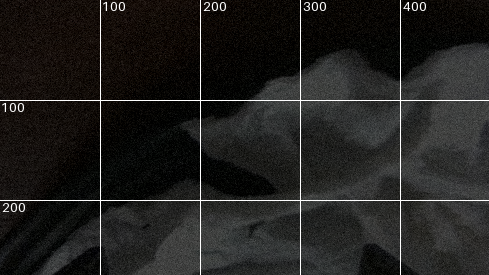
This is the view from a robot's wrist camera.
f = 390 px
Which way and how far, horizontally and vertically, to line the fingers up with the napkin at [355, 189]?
0.038m right; 0.002m up
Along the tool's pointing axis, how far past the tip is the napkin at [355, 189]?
0.030m
